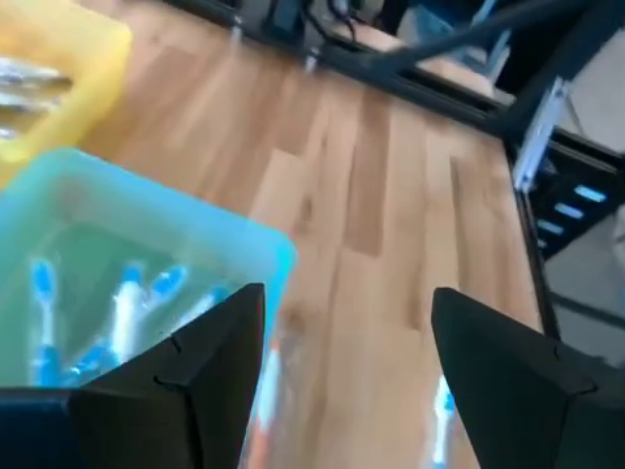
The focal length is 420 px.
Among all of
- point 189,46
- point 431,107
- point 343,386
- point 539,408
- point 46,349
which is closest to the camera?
point 539,408

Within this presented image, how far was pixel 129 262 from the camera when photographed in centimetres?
33.6

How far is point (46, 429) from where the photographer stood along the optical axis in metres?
0.04

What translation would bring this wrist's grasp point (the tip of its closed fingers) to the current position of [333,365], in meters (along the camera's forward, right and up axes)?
(0.233, 0.008, -0.087)

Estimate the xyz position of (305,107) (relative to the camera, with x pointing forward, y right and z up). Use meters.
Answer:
(0.539, -0.009, 0.162)

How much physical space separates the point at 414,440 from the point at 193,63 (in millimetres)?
477

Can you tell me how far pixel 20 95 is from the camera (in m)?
0.37

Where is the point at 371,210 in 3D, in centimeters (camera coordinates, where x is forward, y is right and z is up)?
(46.6, 6.5, 2.6)

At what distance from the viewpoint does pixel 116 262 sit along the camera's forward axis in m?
0.33

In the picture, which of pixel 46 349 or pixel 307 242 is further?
pixel 307 242

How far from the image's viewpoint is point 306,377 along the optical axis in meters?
0.33

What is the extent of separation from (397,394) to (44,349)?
264 millimetres

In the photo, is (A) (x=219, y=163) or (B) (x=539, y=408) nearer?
(B) (x=539, y=408)

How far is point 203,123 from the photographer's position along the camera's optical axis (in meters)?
0.46

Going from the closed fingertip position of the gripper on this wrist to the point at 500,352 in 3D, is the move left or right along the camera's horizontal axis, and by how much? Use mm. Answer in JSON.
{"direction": "right", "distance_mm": 23}

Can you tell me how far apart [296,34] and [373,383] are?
1.563ft

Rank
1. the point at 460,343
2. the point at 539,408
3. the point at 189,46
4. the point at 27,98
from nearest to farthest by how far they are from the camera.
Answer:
1. the point at 539,408
2. the point at 460,343
3. the point at 27,98
4. the point at 189,46

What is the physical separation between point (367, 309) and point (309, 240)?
87 mm

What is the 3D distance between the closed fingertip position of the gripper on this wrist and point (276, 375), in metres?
0.23

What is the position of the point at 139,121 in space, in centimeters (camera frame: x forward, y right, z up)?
(43.3, -17.7, 11.6)

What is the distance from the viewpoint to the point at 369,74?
0.61m

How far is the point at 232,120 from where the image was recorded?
0.48m

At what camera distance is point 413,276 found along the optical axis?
0.43m

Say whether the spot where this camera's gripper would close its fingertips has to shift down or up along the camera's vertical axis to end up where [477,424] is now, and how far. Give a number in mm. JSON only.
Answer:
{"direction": "down", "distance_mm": 18}

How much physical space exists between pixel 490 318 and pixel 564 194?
28.96 inches

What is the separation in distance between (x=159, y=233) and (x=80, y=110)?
0.13m
